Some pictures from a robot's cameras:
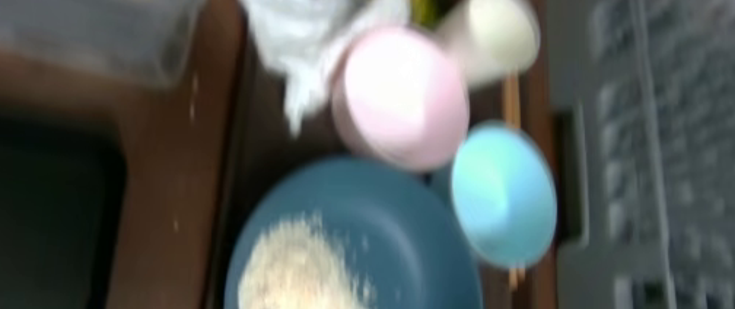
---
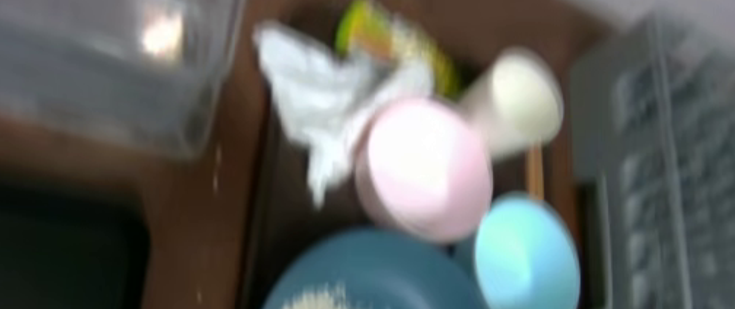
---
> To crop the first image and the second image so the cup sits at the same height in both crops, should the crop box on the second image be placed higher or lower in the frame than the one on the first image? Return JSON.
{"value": "lower"}
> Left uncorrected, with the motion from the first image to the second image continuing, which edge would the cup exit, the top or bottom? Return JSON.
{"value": "bottom"}
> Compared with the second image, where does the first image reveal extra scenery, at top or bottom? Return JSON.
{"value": "bottom"}
